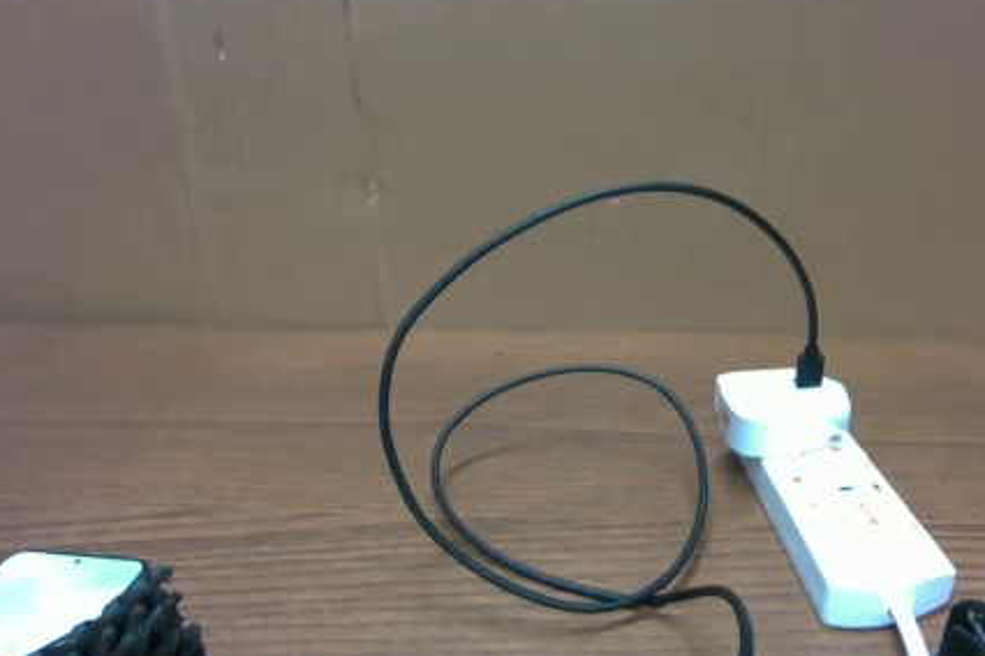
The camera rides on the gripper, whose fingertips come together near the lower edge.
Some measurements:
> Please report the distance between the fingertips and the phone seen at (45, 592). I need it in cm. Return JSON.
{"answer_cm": 35.7}
